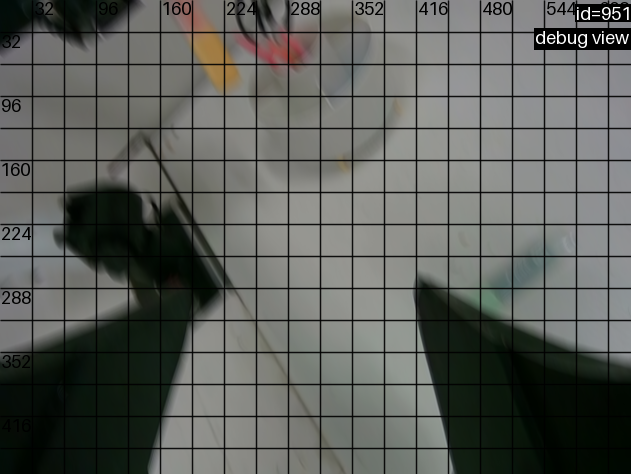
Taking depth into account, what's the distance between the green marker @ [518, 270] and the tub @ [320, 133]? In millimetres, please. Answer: around 213 mm
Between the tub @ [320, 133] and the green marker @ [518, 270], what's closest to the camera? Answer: the green marker
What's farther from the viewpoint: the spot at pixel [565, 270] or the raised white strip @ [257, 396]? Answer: the raised white strip @ [257, 396]
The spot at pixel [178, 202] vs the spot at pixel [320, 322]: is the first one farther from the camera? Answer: yep
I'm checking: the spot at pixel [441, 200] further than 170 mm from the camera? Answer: yep
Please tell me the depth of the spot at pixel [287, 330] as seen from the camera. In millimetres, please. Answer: around 396 mm
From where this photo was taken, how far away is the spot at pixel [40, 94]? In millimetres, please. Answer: around 574 mm
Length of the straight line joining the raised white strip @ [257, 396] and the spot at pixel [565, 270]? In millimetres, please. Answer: around 293 mm
